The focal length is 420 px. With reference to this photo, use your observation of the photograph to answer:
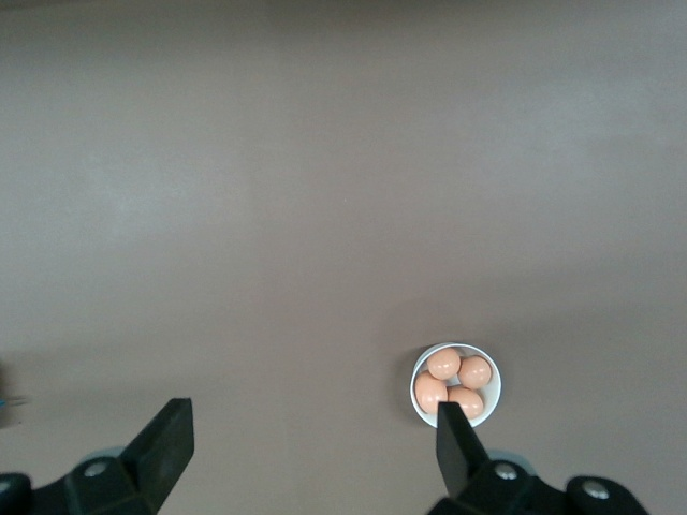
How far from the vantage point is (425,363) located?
56.3 cm

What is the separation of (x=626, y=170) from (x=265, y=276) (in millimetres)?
504

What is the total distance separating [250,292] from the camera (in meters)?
0.561

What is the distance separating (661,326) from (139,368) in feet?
2.394

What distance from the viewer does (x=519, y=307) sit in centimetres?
56.9

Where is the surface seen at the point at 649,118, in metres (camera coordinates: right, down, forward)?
(0.402, -0.186, 0.545)

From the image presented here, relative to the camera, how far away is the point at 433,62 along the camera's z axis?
53.3 centimetres

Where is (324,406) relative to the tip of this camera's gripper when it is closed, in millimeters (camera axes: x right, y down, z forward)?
(-19, 146, 415)

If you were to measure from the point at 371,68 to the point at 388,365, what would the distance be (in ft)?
1.299

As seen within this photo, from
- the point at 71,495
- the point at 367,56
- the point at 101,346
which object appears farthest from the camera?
the point at 101,346

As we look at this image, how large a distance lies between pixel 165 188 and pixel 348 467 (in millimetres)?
460

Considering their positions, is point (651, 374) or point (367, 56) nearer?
point (367, 56)

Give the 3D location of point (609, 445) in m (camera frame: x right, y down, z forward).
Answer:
(0.378, 0.269, 0.591)

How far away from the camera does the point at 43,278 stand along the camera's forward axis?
1.821ft

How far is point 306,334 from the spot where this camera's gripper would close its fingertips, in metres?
0.409

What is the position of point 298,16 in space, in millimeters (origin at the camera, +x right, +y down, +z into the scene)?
(-60, -309, 524)

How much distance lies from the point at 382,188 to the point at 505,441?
0.398 metres

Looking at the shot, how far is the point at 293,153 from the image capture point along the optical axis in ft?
1.780

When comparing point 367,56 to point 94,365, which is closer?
point 367,56

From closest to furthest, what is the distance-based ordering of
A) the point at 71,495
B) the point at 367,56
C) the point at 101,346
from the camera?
the point at 71,495 → the point at 367,56 → the point at 101,346

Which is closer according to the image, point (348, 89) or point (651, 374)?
point (348, 89)

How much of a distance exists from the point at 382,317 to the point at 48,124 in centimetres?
50.5

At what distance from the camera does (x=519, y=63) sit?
535 mm

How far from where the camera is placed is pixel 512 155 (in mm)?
547

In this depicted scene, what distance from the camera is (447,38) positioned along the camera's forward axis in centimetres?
53.0

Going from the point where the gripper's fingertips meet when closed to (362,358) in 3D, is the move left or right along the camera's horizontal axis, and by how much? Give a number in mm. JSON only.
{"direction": "right", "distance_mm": 33}

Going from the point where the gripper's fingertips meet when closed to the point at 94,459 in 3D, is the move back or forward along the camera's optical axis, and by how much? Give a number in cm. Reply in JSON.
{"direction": "back", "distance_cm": 5.6}
